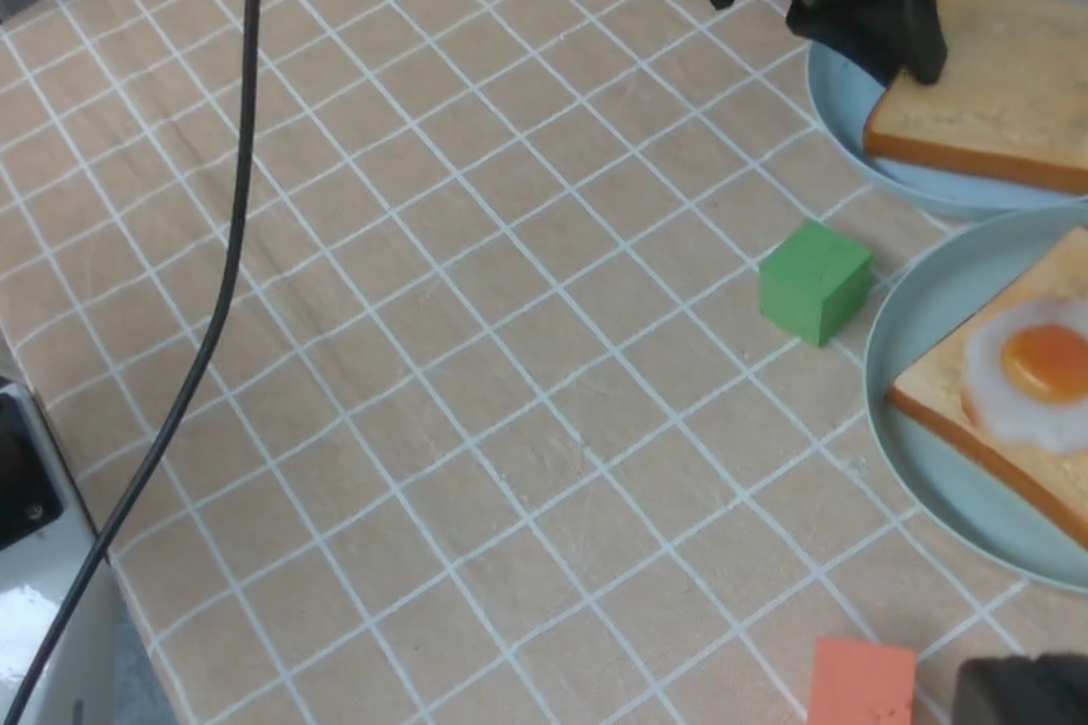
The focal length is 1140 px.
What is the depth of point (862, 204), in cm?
55.2
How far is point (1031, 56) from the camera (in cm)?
55.1
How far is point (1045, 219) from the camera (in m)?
0.510
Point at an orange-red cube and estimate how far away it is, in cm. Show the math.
Location: (863, 676)
Edges: (810, 699), (910, 711)
Apparent span = √((910 − 810)² + (711 − 699)²) = 101 px
Real span ≈ 3.4 cm
Depth = focal length × real span ÷ apparent span = 1140 × 3.4 ÷ 101 = 38.4 cm
